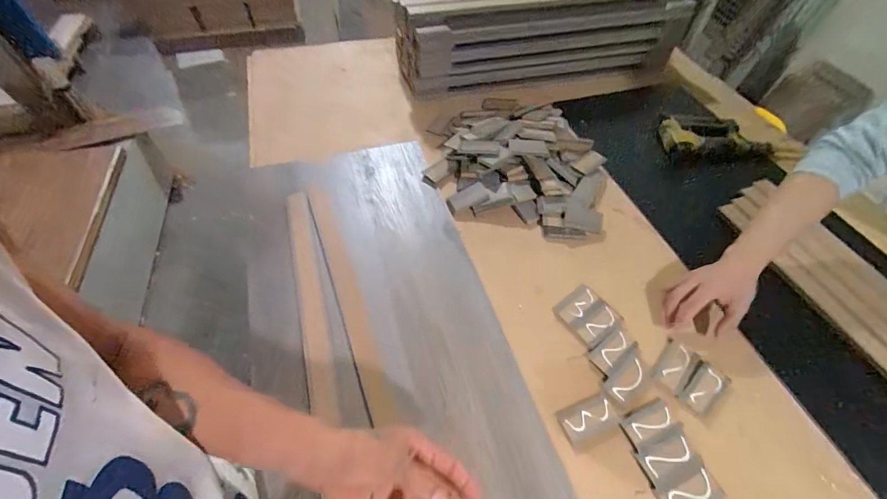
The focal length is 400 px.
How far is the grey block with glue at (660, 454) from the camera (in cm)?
51.5
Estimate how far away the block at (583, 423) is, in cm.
52.8
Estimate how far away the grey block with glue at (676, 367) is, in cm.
58.8
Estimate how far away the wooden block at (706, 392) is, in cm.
56.2
